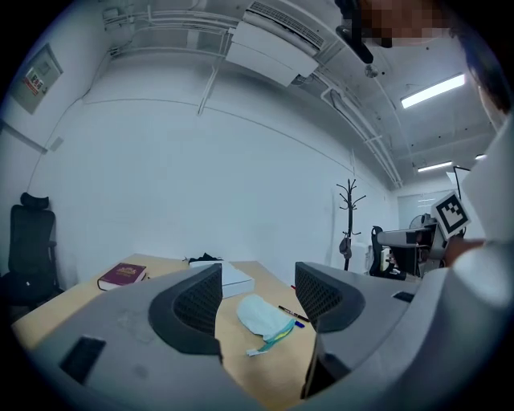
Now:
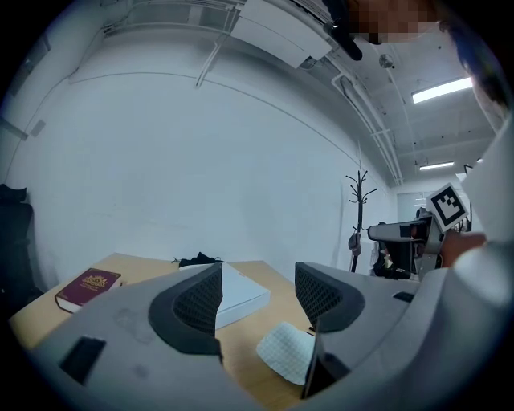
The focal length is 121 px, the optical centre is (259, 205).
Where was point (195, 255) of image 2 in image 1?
[201, 255]
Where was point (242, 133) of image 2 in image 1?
[238, 155]
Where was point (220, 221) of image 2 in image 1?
[221, 227]
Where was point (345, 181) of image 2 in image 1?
[336, 189]
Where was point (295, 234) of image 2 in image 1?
[286, 239]
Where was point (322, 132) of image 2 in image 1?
[313, 144]
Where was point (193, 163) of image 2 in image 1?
[200, 182]
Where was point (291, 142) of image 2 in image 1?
[282, 158]
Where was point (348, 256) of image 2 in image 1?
[341, 259]
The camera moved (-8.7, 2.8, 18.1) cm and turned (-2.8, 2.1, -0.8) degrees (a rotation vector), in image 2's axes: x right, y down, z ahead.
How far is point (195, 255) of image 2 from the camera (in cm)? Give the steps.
Same point in image 1: (201, 255)
Lens distortion: too large to triangulate
Estimated depth ≈ 65.4 cm
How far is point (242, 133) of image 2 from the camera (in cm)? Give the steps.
Same point in image 1: (238, 155)
Lens distortion: too large to triangulate
Estimated depth ≈ 81.3 cm
